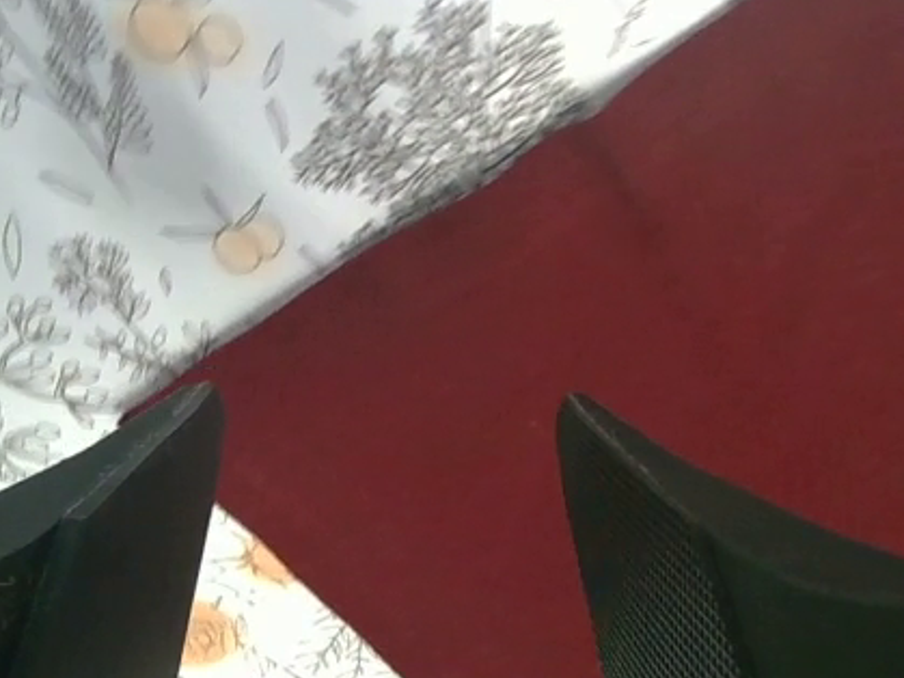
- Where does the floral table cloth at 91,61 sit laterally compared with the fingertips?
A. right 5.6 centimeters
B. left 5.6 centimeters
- B. left 5.6 centimeters
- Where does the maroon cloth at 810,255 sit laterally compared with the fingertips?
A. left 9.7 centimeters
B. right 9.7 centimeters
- B. right 9.7 centimeters
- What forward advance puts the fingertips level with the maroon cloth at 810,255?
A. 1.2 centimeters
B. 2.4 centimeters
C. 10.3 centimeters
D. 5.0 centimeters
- D. 5.0 centimeters
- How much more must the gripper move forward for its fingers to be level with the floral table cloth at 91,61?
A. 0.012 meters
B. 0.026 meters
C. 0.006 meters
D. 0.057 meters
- D. 0.057 meters
